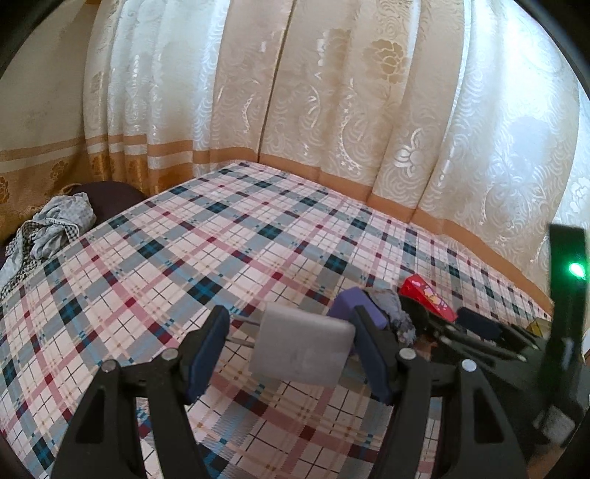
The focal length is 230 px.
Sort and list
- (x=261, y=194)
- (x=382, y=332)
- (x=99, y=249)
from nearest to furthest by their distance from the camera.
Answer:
(x=382, y=332), (x=99, y=249), (x=261, y=194)

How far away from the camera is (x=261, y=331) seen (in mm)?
99

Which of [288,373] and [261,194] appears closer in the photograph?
[288,373]

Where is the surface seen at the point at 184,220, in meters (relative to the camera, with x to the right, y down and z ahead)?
(-0.124, -0.038, 0.248)

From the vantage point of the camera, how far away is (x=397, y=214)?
1.153 feet

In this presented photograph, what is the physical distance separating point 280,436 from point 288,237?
0.664 ft

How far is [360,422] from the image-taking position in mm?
115

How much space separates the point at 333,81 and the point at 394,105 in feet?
0.34

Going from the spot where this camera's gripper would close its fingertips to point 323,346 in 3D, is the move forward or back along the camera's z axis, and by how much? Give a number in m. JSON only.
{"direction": "back", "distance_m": 0.033}

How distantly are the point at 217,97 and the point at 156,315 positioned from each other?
1.305 ft

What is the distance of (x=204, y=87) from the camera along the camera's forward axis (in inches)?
13.14

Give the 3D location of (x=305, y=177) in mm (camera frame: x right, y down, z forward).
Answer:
(32, -139, 406)

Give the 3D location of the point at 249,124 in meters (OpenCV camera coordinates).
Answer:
(-0.076, -0.247, 0.383)

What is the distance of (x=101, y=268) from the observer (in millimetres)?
166

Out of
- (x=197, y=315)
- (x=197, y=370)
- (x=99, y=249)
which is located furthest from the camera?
(x=99, y=249)

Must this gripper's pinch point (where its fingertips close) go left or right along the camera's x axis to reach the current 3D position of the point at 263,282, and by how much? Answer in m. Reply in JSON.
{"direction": "left", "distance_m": 0.022}

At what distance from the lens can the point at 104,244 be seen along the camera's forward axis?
19.0cm

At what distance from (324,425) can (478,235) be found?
407mm

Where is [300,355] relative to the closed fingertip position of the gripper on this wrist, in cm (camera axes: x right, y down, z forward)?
(0.6, 1.3, -3.4)

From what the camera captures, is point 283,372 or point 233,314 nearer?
point 283,372

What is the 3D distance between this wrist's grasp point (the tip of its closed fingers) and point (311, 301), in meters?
0.07

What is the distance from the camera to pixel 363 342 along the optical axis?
9.2cm

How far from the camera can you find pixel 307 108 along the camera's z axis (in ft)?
1.07

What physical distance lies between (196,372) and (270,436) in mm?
80

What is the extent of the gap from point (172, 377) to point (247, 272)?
0.15 m

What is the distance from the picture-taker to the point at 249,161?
0.44m

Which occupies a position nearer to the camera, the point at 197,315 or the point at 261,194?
the point at 197,315
